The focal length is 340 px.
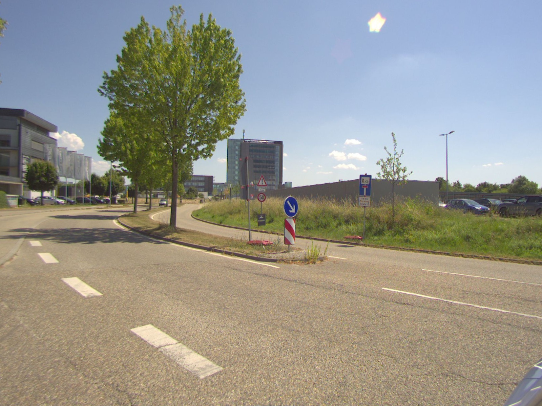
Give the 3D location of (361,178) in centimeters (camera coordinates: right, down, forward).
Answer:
(405, -107, 1489)

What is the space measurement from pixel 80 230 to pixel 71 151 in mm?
41405

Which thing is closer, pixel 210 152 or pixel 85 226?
pixel 210 152

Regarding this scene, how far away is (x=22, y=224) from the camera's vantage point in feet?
54.7

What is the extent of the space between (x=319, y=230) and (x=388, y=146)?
5.33m

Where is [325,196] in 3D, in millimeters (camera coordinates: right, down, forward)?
(4497, -532, 27607)

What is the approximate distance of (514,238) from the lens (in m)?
12.6

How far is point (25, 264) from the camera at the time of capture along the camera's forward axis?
677cm

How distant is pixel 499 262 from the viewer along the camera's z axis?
10.5 m

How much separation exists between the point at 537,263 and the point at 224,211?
23.6 metres

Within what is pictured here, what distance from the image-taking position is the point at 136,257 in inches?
332

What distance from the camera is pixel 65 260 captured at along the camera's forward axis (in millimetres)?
7495

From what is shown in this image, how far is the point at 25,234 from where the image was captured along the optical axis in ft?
39.7

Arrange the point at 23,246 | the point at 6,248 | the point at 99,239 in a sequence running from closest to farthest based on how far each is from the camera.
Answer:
the point at 6,248
the point at 23,246
the point at 99,239

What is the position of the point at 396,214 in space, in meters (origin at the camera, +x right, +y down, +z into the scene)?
(6.06, 0.53, 16.15)

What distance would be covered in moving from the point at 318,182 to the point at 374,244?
1552cm

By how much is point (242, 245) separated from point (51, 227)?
11.0 metres

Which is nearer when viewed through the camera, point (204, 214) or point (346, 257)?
point (346, 257)

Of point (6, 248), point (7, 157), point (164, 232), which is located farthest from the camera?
point (7, 157)

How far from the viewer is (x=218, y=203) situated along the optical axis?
127 ft

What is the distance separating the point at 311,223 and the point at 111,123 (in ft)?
57.6

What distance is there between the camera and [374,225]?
1636 centimetres

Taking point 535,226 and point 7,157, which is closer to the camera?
point 535,226
